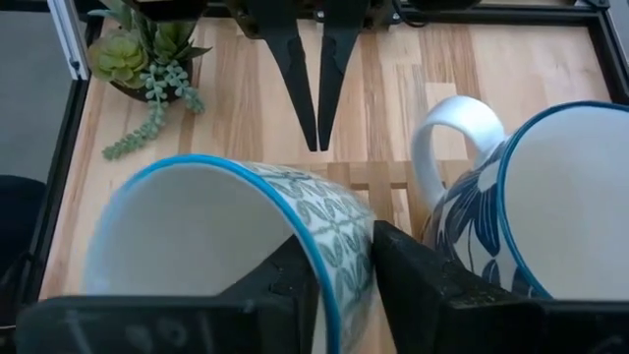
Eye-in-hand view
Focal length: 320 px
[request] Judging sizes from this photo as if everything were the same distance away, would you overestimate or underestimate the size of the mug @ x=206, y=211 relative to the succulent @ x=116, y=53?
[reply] Overestimate
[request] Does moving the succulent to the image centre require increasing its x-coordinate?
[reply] Yes
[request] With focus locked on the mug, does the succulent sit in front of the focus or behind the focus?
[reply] Behind the focus
